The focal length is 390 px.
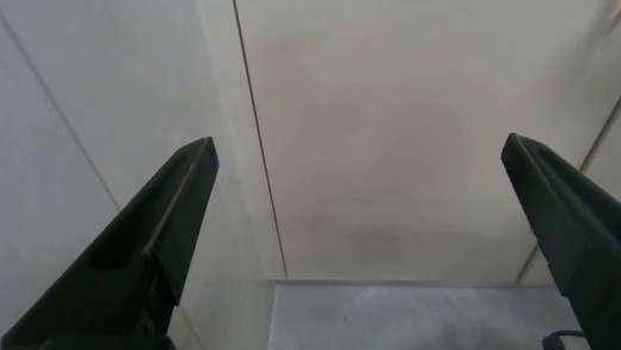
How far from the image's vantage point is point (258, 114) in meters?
0.405

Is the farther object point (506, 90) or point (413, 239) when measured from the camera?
point (413, 239)

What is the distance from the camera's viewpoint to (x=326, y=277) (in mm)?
628

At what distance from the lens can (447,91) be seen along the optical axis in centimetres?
37.2

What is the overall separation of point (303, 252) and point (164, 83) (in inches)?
13.96

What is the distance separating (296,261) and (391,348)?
0.231 meters

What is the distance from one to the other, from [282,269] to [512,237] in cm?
34.4

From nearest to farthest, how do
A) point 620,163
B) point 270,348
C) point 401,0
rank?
point 401,0 → point 620,163 → point 270,348

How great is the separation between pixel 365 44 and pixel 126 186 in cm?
22.4

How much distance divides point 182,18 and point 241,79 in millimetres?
83

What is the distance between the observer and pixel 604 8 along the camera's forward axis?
306 millimetres

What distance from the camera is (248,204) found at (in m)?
0.507

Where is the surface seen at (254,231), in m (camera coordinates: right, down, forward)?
(-0.075, 0.078, 0.543)

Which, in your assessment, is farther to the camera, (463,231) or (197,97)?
(463,231)

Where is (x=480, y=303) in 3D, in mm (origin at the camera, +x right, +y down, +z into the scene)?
(311, 236, 698)

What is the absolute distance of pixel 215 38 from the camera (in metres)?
0.352

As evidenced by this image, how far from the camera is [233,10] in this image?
1.078 ft

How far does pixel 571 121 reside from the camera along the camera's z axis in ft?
1.286

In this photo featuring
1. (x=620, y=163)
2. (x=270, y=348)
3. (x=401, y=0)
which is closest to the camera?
(x=401, y=0)

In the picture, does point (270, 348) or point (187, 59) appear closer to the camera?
point (187, 59)

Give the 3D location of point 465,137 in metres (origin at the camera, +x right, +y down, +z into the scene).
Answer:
(0.169, -0.041, 0.412)

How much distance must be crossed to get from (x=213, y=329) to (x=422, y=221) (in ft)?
0.951

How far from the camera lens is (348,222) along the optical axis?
1.719 feet
